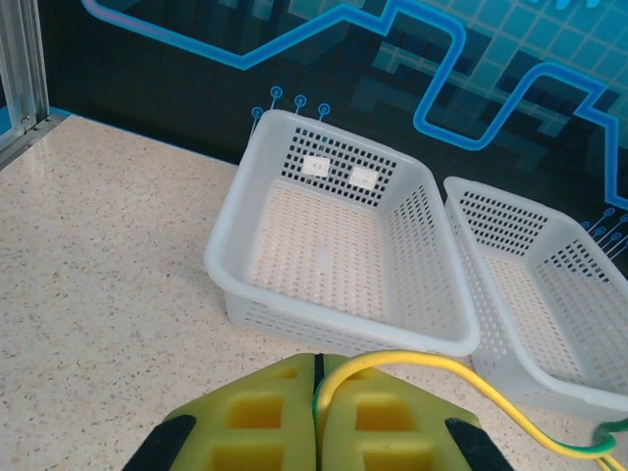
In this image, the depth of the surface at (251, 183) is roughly 0.44 m.
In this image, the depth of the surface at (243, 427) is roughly 0.07 m.
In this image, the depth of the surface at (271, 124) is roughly 0.52 m.
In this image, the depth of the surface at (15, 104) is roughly 0.53 m.
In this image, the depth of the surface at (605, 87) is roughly 0.53 m.
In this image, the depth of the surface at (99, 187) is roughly 0.47 m.
